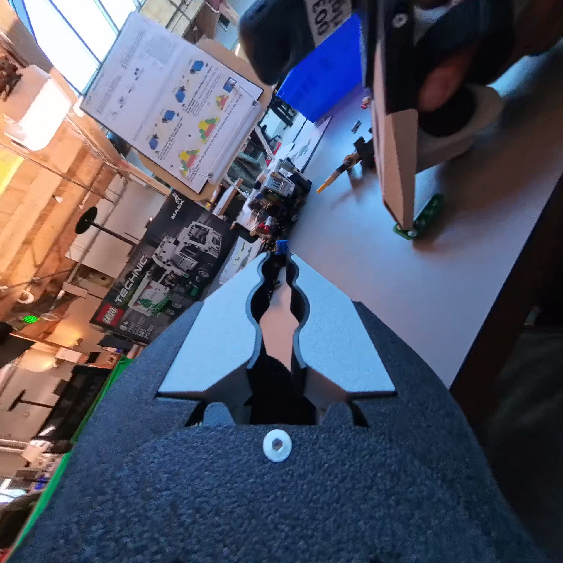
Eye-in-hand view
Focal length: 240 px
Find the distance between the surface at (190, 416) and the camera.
5.8 centimeters
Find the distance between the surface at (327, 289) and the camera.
10.4 centimeters
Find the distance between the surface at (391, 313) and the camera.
14.4 centimeters
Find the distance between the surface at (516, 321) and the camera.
10.2 centimeters
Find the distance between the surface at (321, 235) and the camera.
26.4 centimeters
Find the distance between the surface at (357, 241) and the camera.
20.5 centimeters
